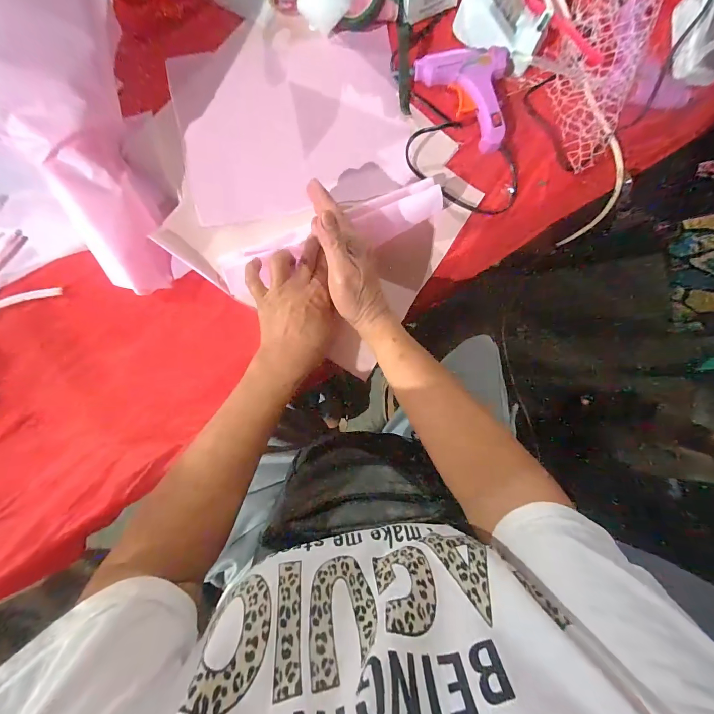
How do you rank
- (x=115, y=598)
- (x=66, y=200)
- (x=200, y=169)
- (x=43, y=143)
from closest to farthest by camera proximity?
(x=115, y=598)
(x=43, y=143)
(x=66, y=200)
(x=200, y=169)

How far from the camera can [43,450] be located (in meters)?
0.389

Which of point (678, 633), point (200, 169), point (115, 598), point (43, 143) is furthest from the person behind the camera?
point (200, 169)

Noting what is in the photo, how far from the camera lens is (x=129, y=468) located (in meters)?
0.396

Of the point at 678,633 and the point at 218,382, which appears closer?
the point at 678,633

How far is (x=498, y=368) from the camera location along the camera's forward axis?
471 mm

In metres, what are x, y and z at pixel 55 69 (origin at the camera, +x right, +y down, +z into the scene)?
(-0.247, -0.235, 0.281)

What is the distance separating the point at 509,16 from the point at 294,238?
0.328 m

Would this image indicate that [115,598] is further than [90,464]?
No

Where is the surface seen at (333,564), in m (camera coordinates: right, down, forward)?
(-0.017, 0.153, 0.254)

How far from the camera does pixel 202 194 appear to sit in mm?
381

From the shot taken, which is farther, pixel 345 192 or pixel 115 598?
pixel 345 192

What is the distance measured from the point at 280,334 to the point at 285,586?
204 millimetres

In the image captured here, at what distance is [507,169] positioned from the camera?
400mm

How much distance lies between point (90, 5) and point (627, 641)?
0.570m

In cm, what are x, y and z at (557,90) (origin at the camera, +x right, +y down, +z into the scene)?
(23.4, -31.1, 40.2)

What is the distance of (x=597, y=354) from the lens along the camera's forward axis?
0.665 meters

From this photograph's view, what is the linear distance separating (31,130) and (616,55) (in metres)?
0.576

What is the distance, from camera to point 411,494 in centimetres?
33.5

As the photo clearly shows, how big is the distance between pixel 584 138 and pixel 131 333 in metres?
0.560

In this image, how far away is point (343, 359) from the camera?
39.2 centimetres

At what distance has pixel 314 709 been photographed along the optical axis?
170 millimetres

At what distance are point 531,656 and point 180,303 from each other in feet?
1.361
